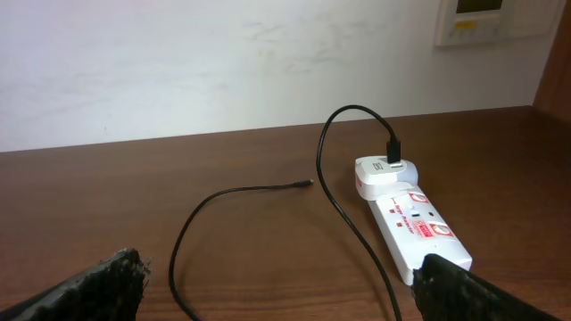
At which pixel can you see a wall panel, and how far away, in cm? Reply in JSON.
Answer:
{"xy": [483, 18], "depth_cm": 53.2}

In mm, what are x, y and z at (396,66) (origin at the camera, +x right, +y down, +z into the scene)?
(229, -187, 580)

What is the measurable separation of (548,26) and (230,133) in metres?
0.658

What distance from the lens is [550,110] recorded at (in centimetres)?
59.8

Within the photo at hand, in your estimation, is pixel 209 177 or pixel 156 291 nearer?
pixel 156 291

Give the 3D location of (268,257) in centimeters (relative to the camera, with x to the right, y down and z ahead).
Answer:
(-1.5, 10.9, 32.2)

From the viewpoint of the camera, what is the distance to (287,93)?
60.0 cm

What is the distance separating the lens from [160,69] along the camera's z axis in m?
0.564

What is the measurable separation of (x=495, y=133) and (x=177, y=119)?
627mm

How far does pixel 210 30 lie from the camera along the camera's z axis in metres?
0.534

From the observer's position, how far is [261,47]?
553 mm

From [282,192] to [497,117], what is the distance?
49.6cm

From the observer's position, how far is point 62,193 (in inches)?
18.55

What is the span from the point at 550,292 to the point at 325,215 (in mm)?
225

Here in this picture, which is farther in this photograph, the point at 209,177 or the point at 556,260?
the point at 209,177

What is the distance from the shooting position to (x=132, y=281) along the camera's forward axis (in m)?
0.089

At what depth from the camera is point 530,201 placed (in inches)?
14.45

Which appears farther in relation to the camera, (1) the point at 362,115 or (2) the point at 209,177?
(1) the point at 362,115
